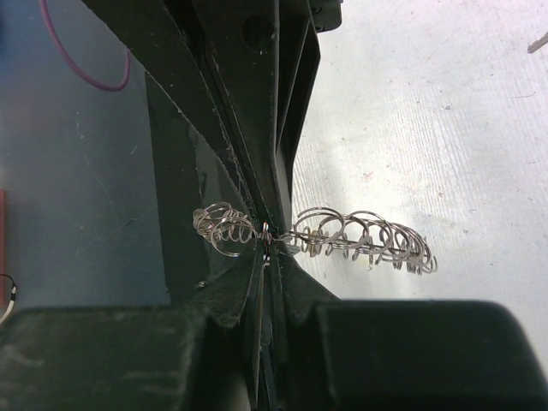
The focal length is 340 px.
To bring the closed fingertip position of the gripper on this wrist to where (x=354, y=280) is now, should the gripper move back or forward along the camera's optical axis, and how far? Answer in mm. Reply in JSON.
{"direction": "forward", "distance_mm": 219}

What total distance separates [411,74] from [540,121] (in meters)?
0.134

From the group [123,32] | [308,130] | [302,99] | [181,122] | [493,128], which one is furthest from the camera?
[181,122]

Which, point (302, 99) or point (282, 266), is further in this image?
point (302, 99)

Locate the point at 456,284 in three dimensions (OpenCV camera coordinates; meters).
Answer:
(0.184, 0.080, 0.333)

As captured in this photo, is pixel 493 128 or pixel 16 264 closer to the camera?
pixel 493 128

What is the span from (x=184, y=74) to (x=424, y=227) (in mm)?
323

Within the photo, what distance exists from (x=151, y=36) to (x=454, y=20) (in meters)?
0.400

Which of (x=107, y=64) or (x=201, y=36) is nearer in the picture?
(x=201, y=36)

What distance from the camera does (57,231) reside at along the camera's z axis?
0.537m

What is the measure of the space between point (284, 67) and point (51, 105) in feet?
2.033

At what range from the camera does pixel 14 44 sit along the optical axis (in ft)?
2.107

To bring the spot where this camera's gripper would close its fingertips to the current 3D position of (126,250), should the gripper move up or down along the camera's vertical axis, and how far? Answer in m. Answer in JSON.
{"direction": "down", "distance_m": 0.048}

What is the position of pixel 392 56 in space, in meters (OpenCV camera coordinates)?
(0.139, -0.170, 0.386)

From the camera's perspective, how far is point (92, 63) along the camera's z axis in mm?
560

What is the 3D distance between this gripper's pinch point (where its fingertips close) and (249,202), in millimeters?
32

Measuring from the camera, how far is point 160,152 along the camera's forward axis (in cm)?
48.3

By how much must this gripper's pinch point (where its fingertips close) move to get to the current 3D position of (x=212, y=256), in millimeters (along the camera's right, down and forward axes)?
(-73, 48, 283)

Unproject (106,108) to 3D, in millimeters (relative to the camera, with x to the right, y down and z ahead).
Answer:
(-265, -153, 535)

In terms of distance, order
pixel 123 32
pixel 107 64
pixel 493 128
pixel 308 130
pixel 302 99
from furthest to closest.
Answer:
1. pixel 107 64
2. pixel 308 130
3. pixel 493 128
4. pixel 302 99
5. pixel 123 32

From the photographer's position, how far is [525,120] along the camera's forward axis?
13.04 inches

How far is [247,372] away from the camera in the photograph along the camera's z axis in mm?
72

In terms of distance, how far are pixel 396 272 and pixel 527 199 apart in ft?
0.468

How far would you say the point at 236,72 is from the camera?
0.295 ft

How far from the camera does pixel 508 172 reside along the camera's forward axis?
0.331 meters

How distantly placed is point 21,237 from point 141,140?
0.283 metres

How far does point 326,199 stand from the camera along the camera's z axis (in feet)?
1.283
